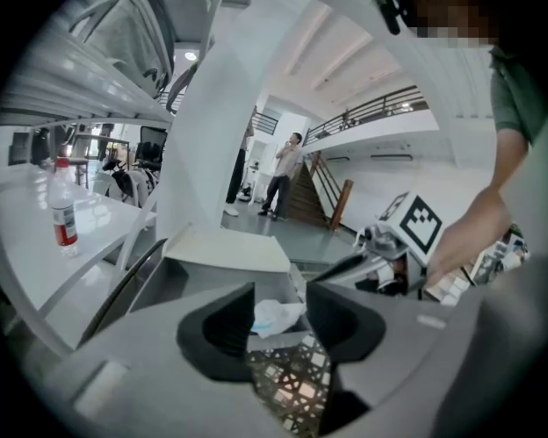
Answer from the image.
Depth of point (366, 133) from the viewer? 2.30 m
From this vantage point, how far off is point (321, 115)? 4.53 m
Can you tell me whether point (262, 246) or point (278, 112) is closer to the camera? point (262, 246)
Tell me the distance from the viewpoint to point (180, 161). 0.34 m
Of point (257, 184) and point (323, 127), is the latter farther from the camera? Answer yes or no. yes
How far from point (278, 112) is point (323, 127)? 1.95 m
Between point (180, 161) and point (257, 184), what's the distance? 2.40 m
